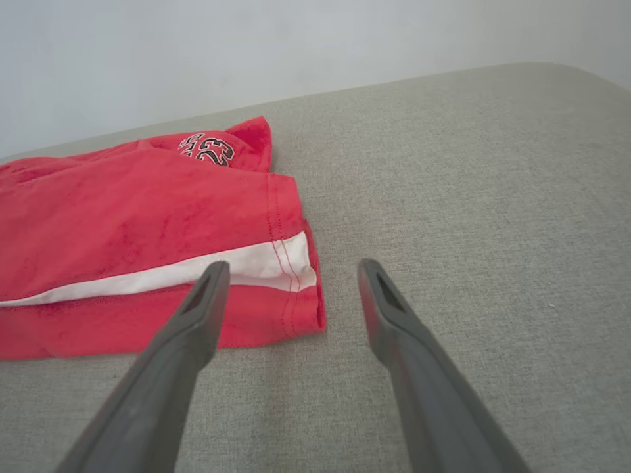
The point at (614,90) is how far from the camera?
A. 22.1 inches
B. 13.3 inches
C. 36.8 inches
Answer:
B
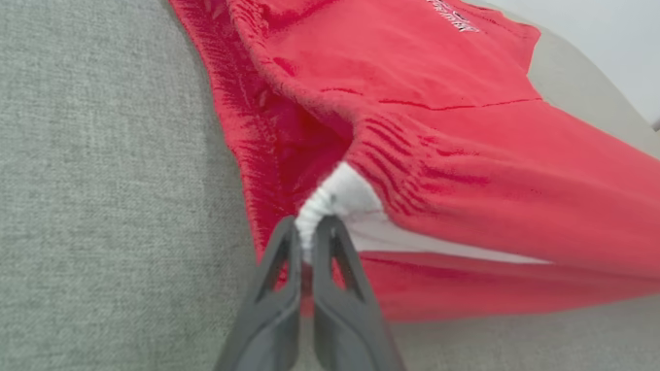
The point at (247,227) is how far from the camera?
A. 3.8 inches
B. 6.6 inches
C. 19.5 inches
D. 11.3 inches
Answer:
B
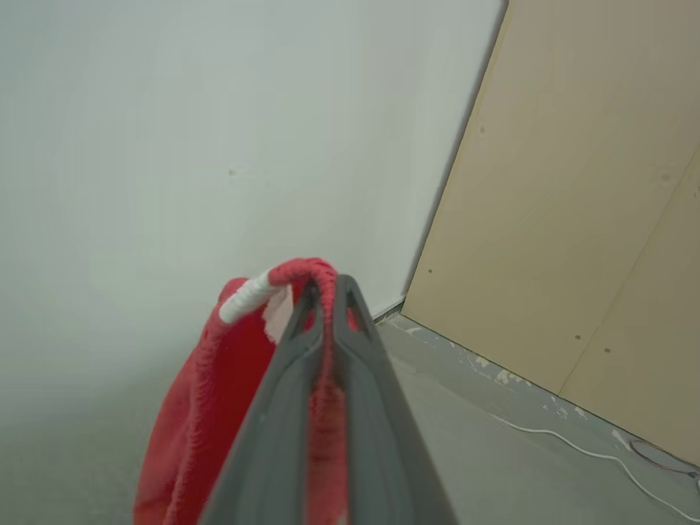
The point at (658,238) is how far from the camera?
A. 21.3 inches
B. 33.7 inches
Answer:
B
